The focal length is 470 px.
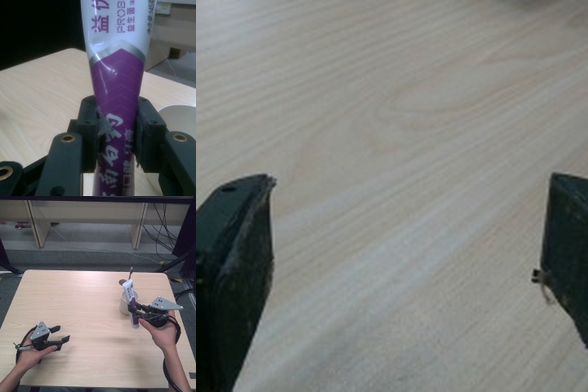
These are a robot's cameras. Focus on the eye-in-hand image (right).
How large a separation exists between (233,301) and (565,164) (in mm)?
161

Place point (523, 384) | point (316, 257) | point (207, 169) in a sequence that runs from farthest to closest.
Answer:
point (207, 169)
point (316, 257)
point (523, 384)

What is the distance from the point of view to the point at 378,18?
0.28 metres

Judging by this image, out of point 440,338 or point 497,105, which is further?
point 497,105

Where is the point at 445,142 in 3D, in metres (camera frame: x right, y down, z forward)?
(0.023, -0.023, 0.203)

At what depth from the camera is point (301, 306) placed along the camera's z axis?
0.14 meters

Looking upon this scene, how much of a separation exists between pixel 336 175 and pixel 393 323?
6.5 centimetres

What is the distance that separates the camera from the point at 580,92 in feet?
0.81

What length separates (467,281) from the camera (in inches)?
5.99

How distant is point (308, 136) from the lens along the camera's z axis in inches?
7.64

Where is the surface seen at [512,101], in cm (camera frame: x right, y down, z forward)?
(5.9, -4.7, 23.3)

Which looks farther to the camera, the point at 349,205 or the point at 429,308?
the point at 349,205

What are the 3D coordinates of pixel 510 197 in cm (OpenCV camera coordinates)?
(4.5, 0.0, 18.3)

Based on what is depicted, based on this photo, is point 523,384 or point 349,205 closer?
point 523,384

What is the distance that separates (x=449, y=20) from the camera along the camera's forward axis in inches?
11.47

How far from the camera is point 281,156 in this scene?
184 millimetres

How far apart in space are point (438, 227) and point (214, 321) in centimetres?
10.7

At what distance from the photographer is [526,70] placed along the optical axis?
0.26m

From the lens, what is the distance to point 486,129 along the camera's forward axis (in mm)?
212

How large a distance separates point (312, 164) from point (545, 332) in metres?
0.10

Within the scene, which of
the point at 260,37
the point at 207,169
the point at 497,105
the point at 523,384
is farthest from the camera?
the point at 260,37
